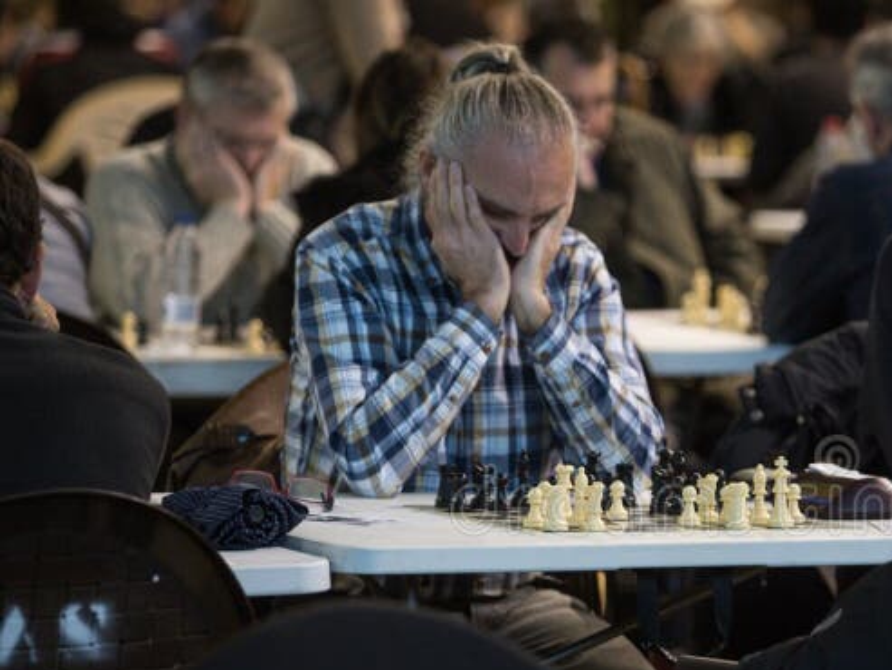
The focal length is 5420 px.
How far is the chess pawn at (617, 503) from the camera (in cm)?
817.2
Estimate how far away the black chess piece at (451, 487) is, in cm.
841.4
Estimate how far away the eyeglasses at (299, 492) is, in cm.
852.3
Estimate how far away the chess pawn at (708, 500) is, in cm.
817.2
